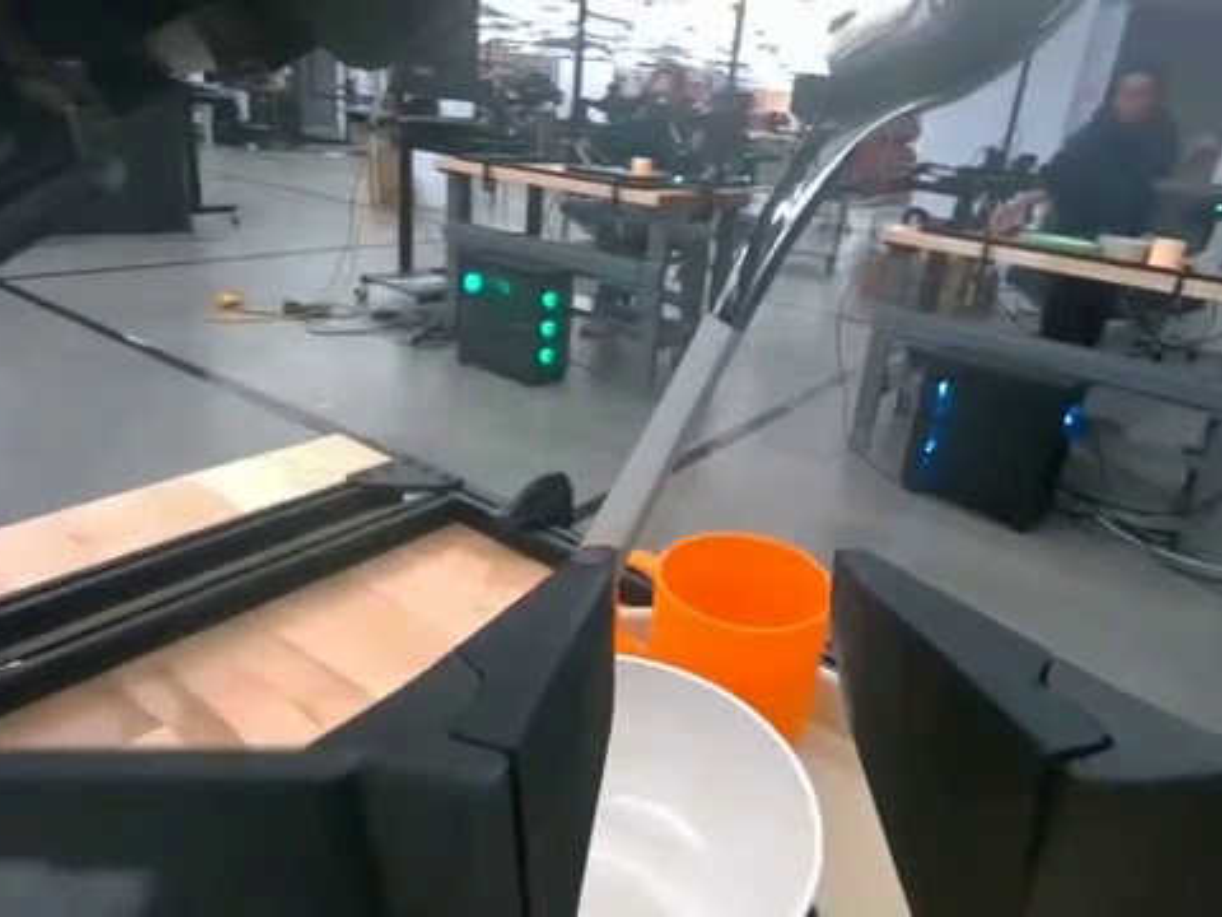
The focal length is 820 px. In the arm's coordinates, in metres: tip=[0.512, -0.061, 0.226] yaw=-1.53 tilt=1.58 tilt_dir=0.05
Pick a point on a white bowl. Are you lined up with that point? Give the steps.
White bowl: at (691, 790)
Where the gripper would land if lowered straight down: below the picture
Offset right in the picture ≈ 0.013 m
Offset up in the picture ≈ 0.149 m
Picture right, in the arm's axes = (cos(yaw), sin(yaw)) = (cos(-1.53), sin(-1.53)) = (0.041, -0.999)
Picture up, in the arm's axes = (-sin(yaw), cos(yaw)) = (0.999, 0.041)
Move = offset right * picture right + offset up * picture up = 0.013 * (0.041, -0.999) + 0.149 * (0.999, 0.041) = (0.149, -0.007) m
New position = tip + move = (0.512, -0.061) + (0.149, -0.007) = (0.661, -0.068) m
Length of the move = sqrt(0.149^2 + (-0.007)^2) = 0.149 m
Lined up (within 0.02 m)? 0.149 >= 0.02, so no
